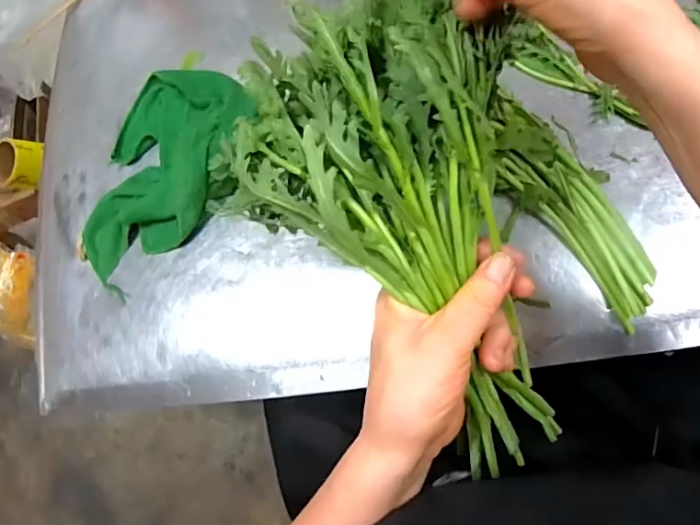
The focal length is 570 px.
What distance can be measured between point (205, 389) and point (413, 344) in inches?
9.85

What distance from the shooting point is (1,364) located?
1.388 m

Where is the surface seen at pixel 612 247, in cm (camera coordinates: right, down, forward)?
(19.0, -1.4, 38.2)

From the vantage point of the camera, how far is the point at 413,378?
258 mm

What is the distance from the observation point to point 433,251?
265 mm

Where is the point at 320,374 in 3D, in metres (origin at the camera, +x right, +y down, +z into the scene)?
(-0.023, 0.086, 0.433)

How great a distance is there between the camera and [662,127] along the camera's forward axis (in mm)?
195

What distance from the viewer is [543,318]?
1.315 feet

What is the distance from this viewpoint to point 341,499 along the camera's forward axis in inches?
10.95

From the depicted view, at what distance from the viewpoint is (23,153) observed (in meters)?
0.857

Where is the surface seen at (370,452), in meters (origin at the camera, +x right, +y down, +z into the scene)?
(0.009, 0.093, 0.268)

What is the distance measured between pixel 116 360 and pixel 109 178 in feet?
0.572

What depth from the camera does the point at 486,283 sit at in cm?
26.6

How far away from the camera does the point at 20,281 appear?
2.547 feet
